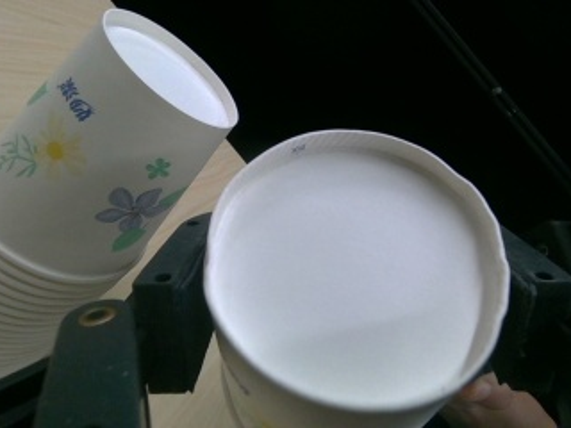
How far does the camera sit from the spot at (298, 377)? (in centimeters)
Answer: About 7.1 centimeters
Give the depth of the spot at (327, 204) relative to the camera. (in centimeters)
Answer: About 9.1 centimeters
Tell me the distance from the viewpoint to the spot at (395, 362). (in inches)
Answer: About 2.8 inches
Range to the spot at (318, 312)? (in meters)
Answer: About 0.077 meters
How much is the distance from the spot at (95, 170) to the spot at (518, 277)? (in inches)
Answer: About 4.7 inches
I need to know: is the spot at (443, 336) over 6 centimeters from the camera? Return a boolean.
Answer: True
